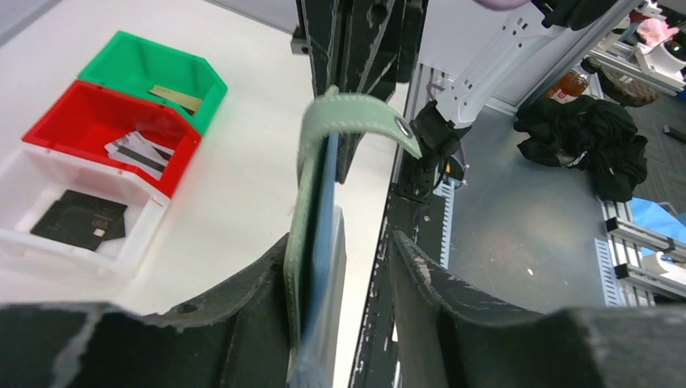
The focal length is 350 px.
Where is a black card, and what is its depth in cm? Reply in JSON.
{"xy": [107, 208], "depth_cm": 49.7}
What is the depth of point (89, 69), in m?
0.51
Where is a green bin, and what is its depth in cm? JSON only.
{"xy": [137, 65], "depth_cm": 60.1}
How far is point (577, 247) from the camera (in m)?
0.72
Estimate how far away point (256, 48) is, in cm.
74.1
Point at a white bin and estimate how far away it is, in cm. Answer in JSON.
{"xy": [41, 171], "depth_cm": 46.8}
